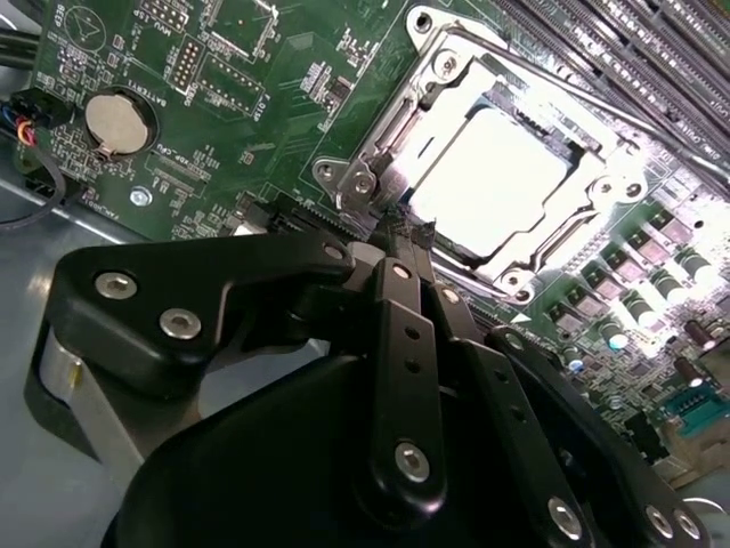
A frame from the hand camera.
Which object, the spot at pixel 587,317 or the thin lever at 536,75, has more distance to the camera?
The spot at pixel 587,317
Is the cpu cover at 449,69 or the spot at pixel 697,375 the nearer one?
The cpu cover at 449,69
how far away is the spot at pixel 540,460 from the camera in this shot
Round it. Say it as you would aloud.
Seven centimetres
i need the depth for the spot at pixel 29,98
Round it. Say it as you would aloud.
Fourteen centimetres
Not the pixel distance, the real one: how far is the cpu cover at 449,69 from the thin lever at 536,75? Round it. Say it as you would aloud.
Three centimetres
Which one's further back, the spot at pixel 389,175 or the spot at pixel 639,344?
The spot at pixel 639,344
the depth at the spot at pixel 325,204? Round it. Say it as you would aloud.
Seventeen centimetres
